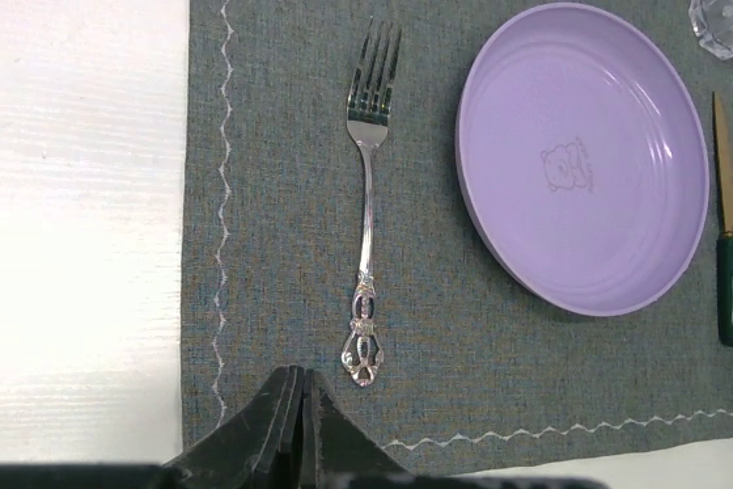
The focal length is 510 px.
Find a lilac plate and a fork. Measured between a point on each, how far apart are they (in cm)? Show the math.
Lilac plate: at (583, 169), depth ≈ 34.3 cm
Fork: at (368, 104), depth ≈ 29.7 cm
Offset in the image plane ≈ 15.1 cm
Depth offset = 34.3 - 29.7 = 4.6 cm
Total distance = √(offset in the image plane² + depth offset²) = √(15.1² + 4.6²) = 15.8 cm
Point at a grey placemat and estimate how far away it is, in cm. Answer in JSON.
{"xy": [495, 379], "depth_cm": 31.7}
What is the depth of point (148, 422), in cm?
25.4
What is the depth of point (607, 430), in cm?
34.3
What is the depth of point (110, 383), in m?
0.250
